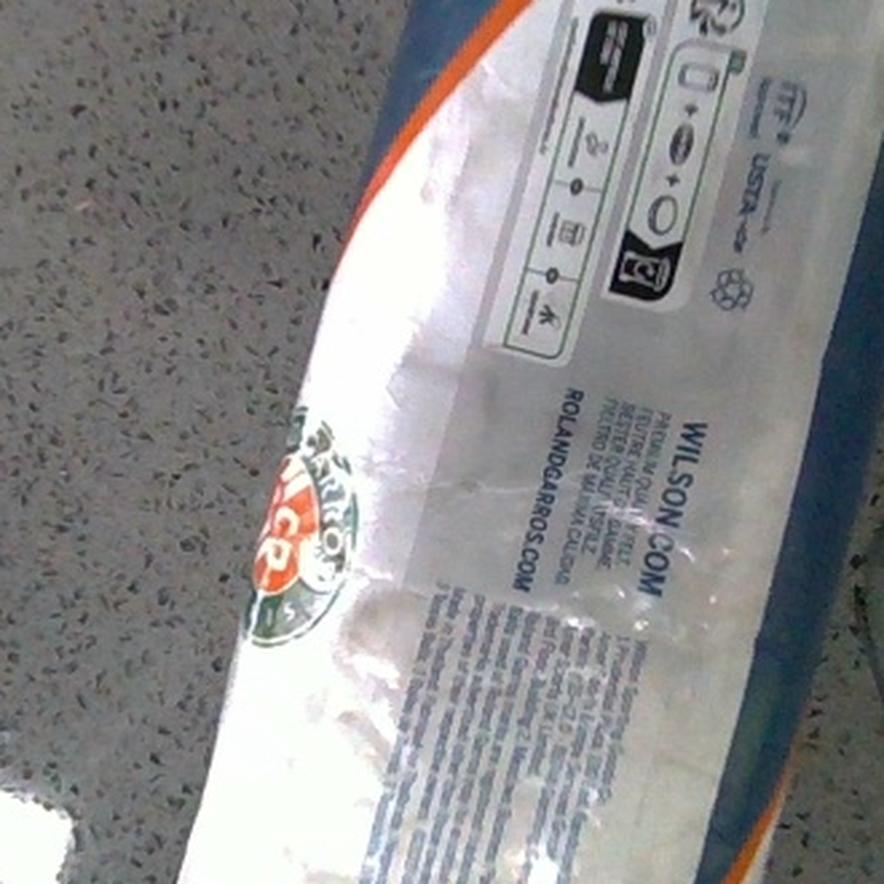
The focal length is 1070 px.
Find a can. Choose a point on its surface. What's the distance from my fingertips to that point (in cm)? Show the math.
Where the fingertips would meet: at (395, 536), depth ~ 10.0 cm
Can: at (633, 448), depth ~ 11.4 cm
Ahead = object depth - fingertip depth = 11.4 - 10.0 = 1.4 cm
Right of the fingertips ~ 2.7 cm
Down from the fingertips ~ -0.6 cm
Distance = sqrt(ahead**2 + right**2 + down**2) = sqrt(1.4**2 + 2.7**2 + (-0.6)**2) = 3.1 cm
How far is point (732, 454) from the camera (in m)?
0.114
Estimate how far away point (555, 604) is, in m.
0.115
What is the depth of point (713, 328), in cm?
11.4
